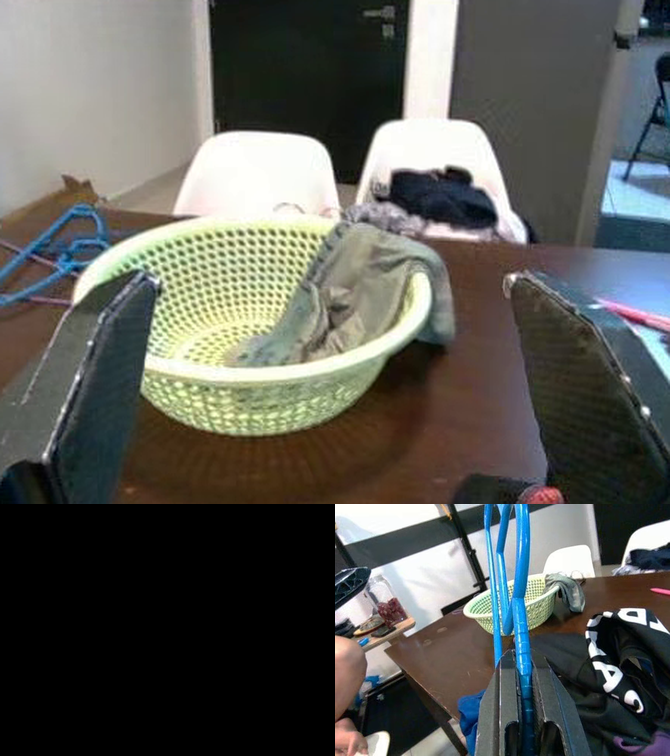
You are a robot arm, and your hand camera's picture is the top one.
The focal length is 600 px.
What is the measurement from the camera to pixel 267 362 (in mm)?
502

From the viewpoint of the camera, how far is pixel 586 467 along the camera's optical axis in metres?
0.09

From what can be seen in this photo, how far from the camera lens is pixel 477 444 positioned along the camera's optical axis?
474 millimetres

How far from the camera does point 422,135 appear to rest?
133.1 cm

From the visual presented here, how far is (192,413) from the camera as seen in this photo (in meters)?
0.43

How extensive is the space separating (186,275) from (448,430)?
295 mm

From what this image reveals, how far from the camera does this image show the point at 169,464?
43.9 centimetres

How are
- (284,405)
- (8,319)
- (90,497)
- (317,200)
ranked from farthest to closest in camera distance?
(317,200)
(8,319)
(284,405)
(90,497)

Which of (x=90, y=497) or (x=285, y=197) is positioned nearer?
(x=90, y=497)

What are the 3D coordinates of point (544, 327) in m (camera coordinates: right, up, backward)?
(0.033, -0.012, -0.102)

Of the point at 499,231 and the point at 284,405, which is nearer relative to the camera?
the point at 284,405

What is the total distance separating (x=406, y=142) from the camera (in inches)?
52.00

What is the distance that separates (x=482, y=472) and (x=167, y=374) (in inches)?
9.16

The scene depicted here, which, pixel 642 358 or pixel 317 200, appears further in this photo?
pixel 317 200

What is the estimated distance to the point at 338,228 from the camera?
0.61m

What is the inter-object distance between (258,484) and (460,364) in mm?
231

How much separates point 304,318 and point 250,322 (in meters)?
0.08

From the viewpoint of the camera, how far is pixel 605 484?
0.273ft

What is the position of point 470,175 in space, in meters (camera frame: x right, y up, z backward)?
(0.284, 0.166, -1.311)

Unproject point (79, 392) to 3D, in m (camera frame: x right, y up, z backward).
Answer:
(-0.032, -0.018, -0.075)

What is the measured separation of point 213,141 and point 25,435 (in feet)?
3.35

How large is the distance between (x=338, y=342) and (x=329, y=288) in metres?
0.07

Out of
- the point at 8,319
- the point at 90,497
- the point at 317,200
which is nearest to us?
the point at 90,497
